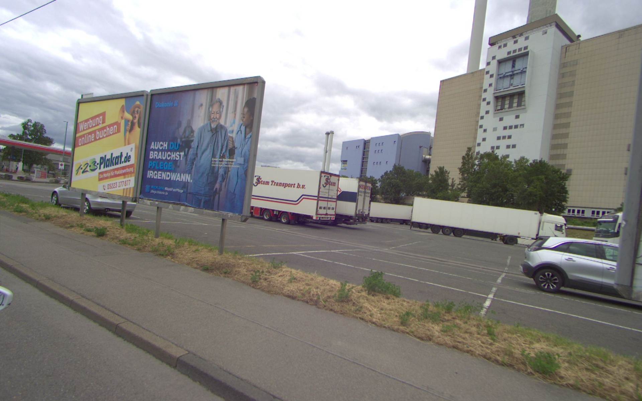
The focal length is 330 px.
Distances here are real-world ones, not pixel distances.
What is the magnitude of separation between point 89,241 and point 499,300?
9.17m

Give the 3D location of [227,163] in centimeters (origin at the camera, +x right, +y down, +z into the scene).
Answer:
(-197, -91, 682)

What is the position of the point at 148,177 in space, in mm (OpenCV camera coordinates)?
(-4295, -768, 8153)

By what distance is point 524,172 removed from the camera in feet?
213

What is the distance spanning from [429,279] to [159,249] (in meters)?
6.47

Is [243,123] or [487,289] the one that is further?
[487,289]

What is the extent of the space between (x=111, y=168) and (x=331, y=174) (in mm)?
16124

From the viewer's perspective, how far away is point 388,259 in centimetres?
1212

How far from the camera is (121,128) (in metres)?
8.90

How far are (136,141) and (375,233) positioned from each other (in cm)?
1941

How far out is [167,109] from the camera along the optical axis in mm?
7932

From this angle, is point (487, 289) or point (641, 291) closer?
point (641, 291)

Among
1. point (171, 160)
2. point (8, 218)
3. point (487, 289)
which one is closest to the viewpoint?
point (171, 160)

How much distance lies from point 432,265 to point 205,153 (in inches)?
341

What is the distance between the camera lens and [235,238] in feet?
39.6

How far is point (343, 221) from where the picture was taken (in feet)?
90.3

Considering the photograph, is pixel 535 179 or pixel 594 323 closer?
pixel 594 323

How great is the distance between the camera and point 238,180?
6.58 meters

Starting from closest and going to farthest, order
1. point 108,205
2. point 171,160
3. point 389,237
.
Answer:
point 171,160 → point 108,205 → point 389,237

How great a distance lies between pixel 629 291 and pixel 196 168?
7.29 meters

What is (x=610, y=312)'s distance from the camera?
7.46 m

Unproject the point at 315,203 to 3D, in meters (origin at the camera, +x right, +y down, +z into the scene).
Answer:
(-0.50, -0.38, 23.04)

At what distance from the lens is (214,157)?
6997 millimetres
